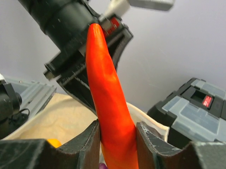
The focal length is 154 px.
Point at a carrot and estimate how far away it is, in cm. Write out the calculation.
Pixel: (105, 77)
Edge pixels: (93, 100), (123, 94)
Apparent size = √((123 - 93)² + (100 - 94)²) = 31 px
Physical size ≈ 2.5 cm
Distance from the camera = focal length · physical size / apparent size = 154 · 2.5 / 31 = 12.4 cm
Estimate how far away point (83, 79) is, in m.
0.179
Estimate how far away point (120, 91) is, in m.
0.122
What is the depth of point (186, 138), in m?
0.275
